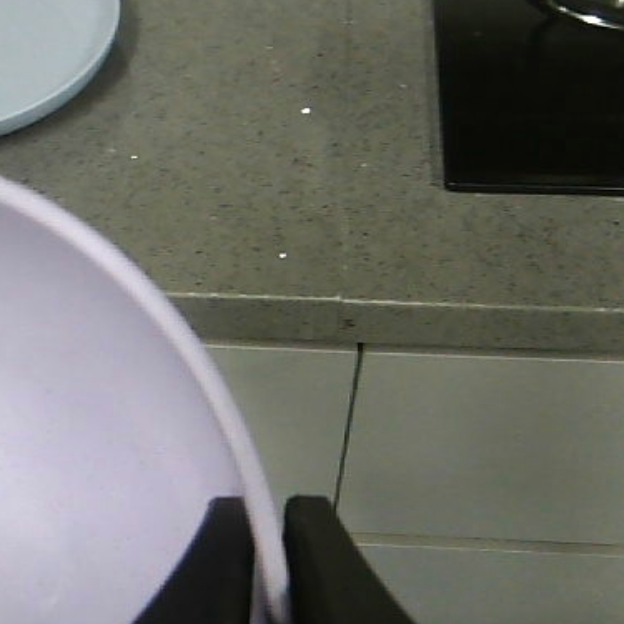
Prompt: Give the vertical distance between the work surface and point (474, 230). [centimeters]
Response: 0.0

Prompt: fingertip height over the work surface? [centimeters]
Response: 26.4

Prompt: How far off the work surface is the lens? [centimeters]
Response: 38.2

